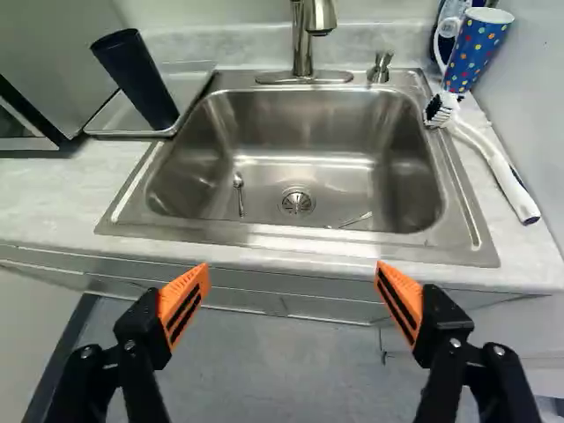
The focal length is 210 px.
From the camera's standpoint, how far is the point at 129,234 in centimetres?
35.3

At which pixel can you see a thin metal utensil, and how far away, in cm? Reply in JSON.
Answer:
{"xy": [355, 219], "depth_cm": 57.6}

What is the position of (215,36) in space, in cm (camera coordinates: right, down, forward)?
(-20.5, -50.5, 57.2)

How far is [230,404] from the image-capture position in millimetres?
888

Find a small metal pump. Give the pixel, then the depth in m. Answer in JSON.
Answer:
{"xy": [379, 69], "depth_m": 0.516}

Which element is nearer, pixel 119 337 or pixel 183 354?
pixel 119 337

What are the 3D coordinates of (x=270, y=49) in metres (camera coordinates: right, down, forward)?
(-0.055, -0.475, 0.583)

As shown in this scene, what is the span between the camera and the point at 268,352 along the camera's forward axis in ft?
3.214

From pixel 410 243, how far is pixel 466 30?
17.71 inches

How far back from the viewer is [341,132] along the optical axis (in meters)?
0.620

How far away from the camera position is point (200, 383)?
3.053ft

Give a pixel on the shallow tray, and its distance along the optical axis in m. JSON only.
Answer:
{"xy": [115, 121], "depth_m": 0.525}

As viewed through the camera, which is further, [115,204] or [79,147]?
[79,147]

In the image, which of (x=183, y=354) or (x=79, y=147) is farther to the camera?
(x=183, y=354)

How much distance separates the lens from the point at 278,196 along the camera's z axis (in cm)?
64.3

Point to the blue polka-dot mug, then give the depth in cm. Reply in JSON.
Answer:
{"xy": [478, 48], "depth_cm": 40.2}

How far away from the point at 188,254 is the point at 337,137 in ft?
1.718

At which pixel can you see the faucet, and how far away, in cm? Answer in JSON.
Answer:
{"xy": [305, 43], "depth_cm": 47.4}

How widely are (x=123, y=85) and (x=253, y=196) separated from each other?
371 millimetres

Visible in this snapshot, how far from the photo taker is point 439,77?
0.532 meters

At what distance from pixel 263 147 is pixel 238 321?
84.3 centimetres

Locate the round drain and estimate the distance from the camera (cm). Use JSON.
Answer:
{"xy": [297, 203], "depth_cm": 62.7}

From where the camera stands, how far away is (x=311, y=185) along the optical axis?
2.137ft
